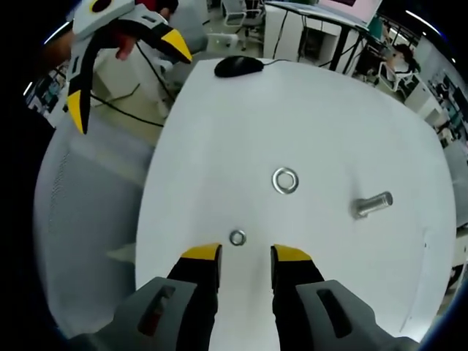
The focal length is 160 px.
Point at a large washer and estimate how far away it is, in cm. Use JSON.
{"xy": [285, 180], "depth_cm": 19.0}
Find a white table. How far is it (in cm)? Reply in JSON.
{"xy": [314, 110], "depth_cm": 23.4}
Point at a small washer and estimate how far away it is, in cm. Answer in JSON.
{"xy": [238, 237], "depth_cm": 16.9}
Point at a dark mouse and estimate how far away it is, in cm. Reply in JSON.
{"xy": [239, 66], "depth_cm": 25.9}
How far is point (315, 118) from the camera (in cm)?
22.7
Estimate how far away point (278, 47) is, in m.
1.134
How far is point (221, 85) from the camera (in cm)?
26.5
